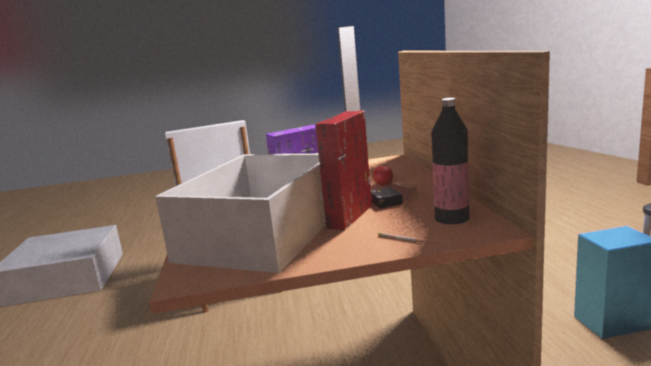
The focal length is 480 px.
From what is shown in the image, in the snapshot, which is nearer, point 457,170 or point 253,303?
point 457,170

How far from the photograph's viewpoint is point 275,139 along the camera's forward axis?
1436 mm

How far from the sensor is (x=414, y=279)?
209.8 centimetres

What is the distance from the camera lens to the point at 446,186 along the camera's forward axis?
1194mm

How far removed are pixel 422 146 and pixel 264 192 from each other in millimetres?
629

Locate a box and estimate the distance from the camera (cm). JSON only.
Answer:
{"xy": [344, 168], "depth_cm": 122.9}

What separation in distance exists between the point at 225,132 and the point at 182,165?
287mm

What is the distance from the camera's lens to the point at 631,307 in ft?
6.071

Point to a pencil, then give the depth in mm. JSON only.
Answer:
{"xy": [399, 237], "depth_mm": 1157}

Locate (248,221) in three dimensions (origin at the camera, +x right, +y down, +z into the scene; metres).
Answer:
(-0.166, 0.083, 1.042)

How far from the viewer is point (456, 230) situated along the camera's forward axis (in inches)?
46.42

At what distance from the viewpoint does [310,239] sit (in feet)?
3.968

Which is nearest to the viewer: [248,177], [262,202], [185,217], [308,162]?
[262,202]

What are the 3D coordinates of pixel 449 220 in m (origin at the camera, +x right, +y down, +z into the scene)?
(0.313, 0.095, 1.217)

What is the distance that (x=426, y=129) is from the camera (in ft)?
5.553

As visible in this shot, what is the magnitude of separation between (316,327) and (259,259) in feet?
3.905

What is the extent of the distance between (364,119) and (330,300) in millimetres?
1275

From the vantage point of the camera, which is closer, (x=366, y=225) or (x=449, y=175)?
(x=449, y=175)

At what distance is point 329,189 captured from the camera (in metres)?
1.235

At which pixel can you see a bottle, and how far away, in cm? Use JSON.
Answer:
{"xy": [450, 166], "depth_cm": 117.5}
